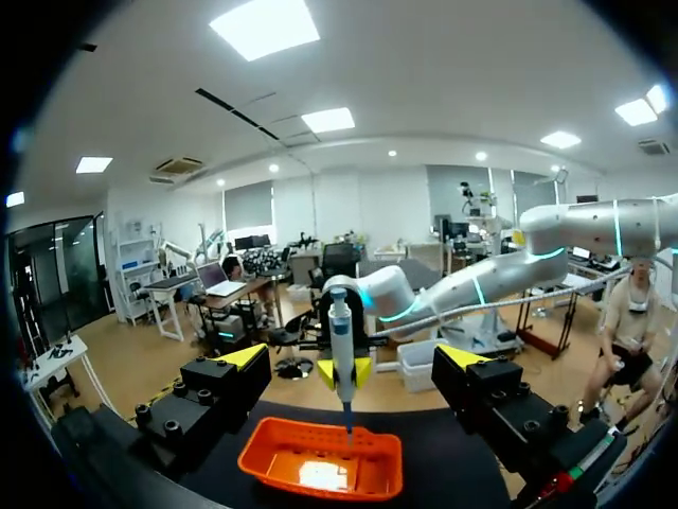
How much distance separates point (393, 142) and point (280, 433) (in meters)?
3.801

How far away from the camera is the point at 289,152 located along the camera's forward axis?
10.885 feet

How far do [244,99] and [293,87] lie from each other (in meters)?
0.525

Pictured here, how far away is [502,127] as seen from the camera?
2.268m

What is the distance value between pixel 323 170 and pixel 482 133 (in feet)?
11.516

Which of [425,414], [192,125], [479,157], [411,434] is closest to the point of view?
[411,434]

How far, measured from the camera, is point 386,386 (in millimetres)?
1577

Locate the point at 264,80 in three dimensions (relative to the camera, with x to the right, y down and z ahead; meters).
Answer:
(-0.764, -1.651, 1.386)

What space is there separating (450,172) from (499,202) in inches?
57.39

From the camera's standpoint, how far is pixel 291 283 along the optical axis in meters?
4.405

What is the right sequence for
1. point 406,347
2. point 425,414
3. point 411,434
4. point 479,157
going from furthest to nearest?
1. point 479,157
2. point 406,347
3. point 425,414
4. point 411,434

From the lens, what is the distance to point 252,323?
2395 millimetres

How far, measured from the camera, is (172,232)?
383.6 cm

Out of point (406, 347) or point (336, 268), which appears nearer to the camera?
point (406, 347)

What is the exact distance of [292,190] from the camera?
5.055 meters

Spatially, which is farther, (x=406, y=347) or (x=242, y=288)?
(x=242, y=288)

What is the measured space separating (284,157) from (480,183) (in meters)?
4.433

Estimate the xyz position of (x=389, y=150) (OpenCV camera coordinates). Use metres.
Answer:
(0.708, -2.068, 3.632)

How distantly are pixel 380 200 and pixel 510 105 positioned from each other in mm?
3504

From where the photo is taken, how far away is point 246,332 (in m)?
2.322

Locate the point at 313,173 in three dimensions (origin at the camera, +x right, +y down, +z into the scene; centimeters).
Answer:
(-86.5, -215.0, 492.6)

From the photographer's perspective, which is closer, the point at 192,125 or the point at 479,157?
the point at 192,125

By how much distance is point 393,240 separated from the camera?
196.31 inches
